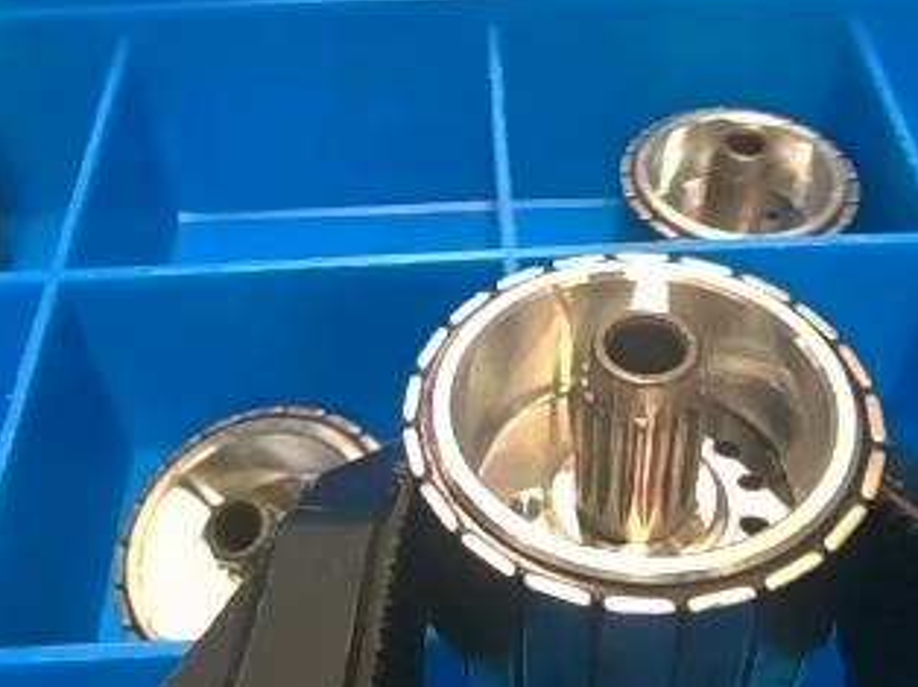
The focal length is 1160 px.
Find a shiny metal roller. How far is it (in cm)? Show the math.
Pixel: (647, 437)
Opposite edges: (403, 416), (822, 564)
Size in pixels = √((822 − 403)² + (564 − 416)²) = 444 px
True size ≈ 3.2 cm
Depth = focal length × true size ÷ size in pixels = 1160 × 3.2 ÷ 444 = 8.4 cm
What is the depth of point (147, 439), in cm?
15.4
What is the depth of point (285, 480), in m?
0.138
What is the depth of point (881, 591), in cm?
8.3
